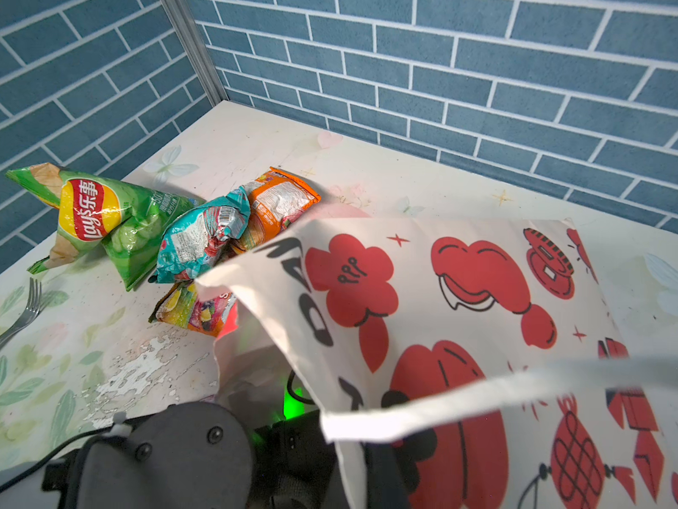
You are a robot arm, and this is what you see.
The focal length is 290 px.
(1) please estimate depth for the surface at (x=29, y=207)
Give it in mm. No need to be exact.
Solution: I'd estimate 545mm.
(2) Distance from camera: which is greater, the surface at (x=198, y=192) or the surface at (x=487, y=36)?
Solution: The surface at (x=198, y=192) is farther.
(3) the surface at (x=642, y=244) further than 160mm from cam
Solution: yes
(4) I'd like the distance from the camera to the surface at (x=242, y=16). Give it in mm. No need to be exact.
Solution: About 560mm from the camera.
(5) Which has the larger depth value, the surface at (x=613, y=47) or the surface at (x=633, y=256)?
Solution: The surface at (x=633, y=256) is further away.
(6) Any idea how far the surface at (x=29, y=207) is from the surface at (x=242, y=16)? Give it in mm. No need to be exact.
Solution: They're about 489mm apart.
